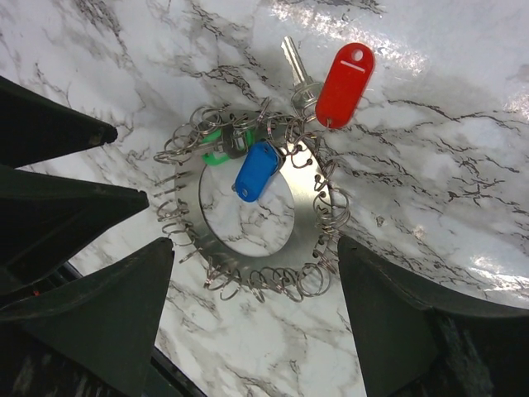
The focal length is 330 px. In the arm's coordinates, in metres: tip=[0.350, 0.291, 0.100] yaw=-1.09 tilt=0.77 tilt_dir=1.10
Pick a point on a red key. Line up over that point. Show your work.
Red key: at (351, 69)
Going straight down, the gripper lands at: (316, 201)
Offset right in the image ≈ 0.020 m
Offset up in the image ≈ 0.080 m
Image right, in the arm's axes = (cos(yaw), sin(yaw)) = (cos(-1.09), sin(-1.09)) = (0.462, -0.887)
Image up, in the arm's axes = (-sin(yaw), cos(yaw)) = (0.887, 0.462)
Move = offset right × image right + offset up × image up = 0.020 × (0.462, -0.887) + 0.080 × (0.887, 0.462) = (0.080, 0.019) m
Goal = tip + move = (0.350, 0.291) + (0.080, 0.019) = (0.430, 0.310) m
Distance to move = √(0.080² + 0.019²) = 0.082 m
Already lined up (within 0.02 m)? 0.082 ≥ 0.02, so no
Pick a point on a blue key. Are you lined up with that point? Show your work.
Blue key: at (261, 163)
Going straight down, the gripper lands at: (316, 201)
Offset right in the image ≈ -0.039 m
Offset up in the image ≈ 0.023 m
Image right, in the arm's axes = (cos(yaw), sin(yaw)) = (cos(-1.09), sin(-1.09)) = (0.462, -0.887)
Image up, in the arm's axes = (-sin(yaw), cos(yaw)) = (0.887, 0.462)
Move = offset right × image right + offset up × image up = -0.039 × (0.462, -0.887) + 0.023 × (0.887, 0.462) = (0.002, 0.045) m
Goal = tip + move = (0.350, 0.291) + (0.002, 0.045) = (0.352, 0.336) m
Distance to move = √(0.002² + 0.045²) = 0.045 m
Lined up (within 0.02 m)? 0.045 ≥ 0.02, so no
